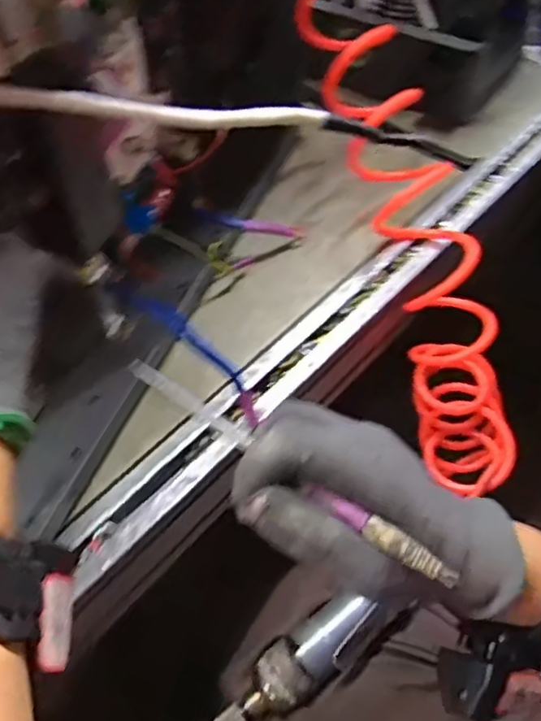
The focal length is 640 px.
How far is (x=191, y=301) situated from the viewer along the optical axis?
0.50 m

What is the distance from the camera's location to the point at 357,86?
70.0 cm

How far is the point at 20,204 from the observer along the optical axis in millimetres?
367

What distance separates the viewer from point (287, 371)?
48.3 cm

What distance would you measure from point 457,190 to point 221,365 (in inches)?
11.89

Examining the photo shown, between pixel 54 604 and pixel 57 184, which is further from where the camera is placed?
pixel 57 184

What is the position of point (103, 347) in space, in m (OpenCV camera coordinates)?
(-0.123, -0.010, 0.470)

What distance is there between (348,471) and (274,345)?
0.22 m

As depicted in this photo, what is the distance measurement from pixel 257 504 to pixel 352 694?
273 mm

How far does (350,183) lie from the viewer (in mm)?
575

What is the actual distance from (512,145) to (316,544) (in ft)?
1.70

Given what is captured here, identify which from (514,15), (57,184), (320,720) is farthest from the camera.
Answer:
(514,15)

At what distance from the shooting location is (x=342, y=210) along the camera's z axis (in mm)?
580

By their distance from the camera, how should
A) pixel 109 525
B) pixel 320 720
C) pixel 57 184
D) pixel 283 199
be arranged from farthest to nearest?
1. pixel 283 199
2. pixel 320 720
3. pixel 109 525
4. pixel 57 184

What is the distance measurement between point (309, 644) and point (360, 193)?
37.4 cm

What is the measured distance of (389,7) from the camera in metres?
0.67

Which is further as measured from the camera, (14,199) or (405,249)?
(405,249)

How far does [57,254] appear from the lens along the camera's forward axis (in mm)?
403

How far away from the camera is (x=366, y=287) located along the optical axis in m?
0.53

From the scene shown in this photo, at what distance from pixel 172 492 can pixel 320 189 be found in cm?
32.0

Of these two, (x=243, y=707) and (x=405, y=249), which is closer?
(x=243, y=707)

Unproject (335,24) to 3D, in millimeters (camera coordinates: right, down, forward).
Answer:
(66, -344, 639)

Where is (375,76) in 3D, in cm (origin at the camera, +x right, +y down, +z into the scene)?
(11.4, -30.6, 67.7)
